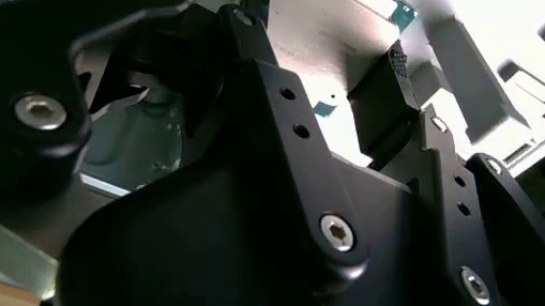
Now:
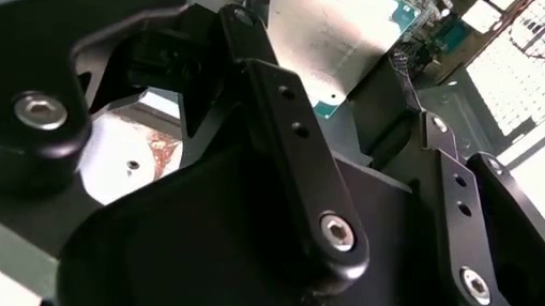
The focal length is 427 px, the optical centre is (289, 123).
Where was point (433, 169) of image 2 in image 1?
on the gripper
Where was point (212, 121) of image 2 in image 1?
on the gripper
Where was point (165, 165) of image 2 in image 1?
hidden
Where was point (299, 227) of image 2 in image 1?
on the gripper
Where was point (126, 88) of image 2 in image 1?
on the gripper
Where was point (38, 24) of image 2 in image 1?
on the gripper
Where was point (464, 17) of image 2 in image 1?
hidden
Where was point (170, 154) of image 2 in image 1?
hidden
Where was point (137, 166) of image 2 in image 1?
out of view
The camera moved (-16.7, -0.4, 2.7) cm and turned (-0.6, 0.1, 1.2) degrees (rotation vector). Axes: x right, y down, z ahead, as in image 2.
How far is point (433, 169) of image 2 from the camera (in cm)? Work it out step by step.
In image 1: it moves with the camera, so can't triangulate
Depth ≈ 10.3 cm
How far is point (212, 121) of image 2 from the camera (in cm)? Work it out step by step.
In image 1: it moves with the camera, so can't triangulate
Depth ≈ 10.4 cm
